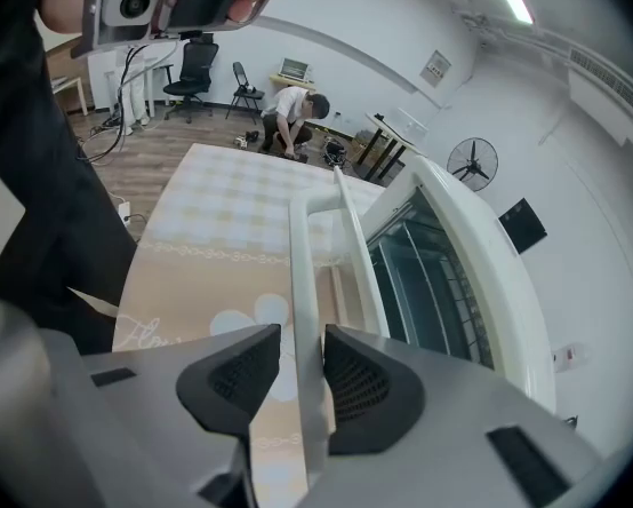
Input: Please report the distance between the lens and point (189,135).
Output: Maybe 143.0 centimetres.
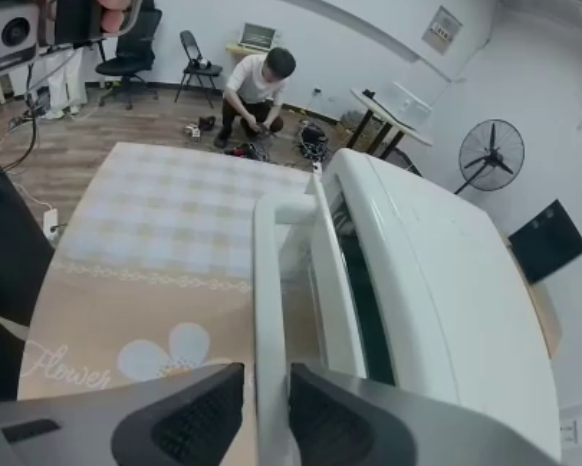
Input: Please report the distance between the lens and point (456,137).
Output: Maybe 256.0 centimetres.
